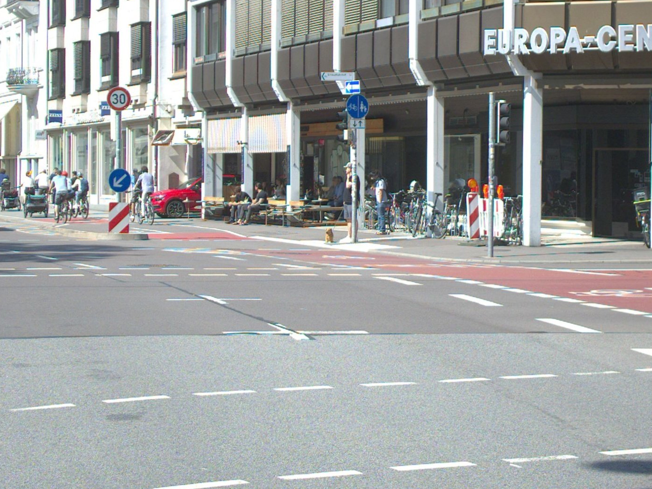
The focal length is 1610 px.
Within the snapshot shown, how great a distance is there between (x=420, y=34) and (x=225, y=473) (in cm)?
3141

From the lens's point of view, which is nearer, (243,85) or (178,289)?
(178,289)

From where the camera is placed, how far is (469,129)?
43.7m

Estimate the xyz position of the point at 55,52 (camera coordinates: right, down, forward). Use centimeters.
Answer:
(-1302, -917, 7691)

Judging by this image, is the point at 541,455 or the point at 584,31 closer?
the point at 541,455

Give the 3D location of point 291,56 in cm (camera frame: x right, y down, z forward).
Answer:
(-103, -554, 4768)

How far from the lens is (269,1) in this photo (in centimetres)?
4947

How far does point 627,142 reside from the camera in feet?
125

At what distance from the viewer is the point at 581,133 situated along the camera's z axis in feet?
142

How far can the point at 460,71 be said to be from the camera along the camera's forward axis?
38291 millimetres

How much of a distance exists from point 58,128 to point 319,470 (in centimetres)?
6831

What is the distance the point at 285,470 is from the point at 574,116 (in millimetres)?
30991

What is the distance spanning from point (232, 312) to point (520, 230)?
2179 centimetres

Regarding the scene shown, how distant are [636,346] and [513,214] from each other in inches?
785

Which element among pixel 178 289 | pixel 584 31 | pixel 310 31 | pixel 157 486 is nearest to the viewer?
pixel 157 486

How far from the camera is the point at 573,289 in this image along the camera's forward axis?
2177cm

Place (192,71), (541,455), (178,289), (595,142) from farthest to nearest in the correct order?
(192,71), (595,142), (178,289), (541,455)

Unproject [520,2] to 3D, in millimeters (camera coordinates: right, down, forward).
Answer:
(4217, -5220, 34793)

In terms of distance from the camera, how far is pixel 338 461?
905cm

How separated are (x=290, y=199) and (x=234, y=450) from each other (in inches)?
1560

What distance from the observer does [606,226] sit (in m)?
38.3

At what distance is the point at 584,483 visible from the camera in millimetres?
8636

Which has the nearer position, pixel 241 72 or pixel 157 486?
pixel 157 486
